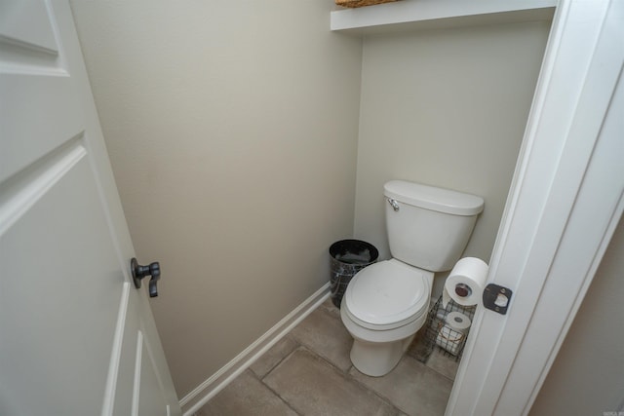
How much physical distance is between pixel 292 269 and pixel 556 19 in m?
1.44

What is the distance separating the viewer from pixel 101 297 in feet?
1.45

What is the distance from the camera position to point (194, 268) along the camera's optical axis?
3.77 feet

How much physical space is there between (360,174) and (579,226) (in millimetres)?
1440

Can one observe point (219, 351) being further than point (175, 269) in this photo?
Yes

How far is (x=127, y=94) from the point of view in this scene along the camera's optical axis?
846 mm

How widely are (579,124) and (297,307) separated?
1594 millimetres

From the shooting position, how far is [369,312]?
1279 millimetres

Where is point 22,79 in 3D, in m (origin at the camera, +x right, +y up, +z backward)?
(-0.30, 0.13, -0.29)

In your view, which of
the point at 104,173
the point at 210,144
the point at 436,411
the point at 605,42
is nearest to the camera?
the point at 605,42

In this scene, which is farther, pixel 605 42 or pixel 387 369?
pixel 387 369

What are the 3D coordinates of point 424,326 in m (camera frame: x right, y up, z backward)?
(0.68, -0.72, -1.70)

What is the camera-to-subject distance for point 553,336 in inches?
22.6

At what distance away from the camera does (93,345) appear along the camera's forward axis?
1.25 ft

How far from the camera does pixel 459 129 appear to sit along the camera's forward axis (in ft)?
4.77

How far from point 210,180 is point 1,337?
3.08ft

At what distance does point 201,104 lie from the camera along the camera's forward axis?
102cm

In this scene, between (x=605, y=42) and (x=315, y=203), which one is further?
(x=315, y=203)

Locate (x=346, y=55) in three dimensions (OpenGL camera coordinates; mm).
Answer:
(190, 841, -1549)

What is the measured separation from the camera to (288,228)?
4.98 ft

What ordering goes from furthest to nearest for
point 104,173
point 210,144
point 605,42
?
point 210,144, point 104,173, point 605,42

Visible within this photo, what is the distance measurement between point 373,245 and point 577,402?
1372 millimetres

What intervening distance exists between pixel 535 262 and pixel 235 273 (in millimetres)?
1127
